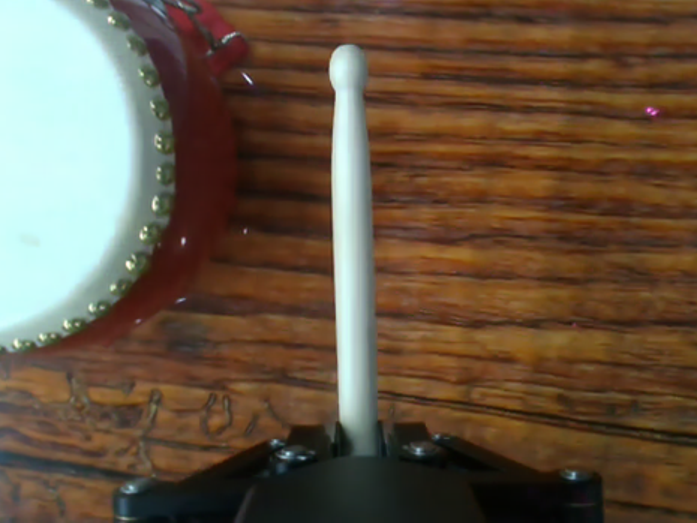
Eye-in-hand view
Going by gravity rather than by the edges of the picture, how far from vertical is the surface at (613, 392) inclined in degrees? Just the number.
90

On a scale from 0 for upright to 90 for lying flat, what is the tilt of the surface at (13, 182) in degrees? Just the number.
89

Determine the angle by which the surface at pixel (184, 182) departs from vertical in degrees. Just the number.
11

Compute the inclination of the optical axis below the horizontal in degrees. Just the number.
82

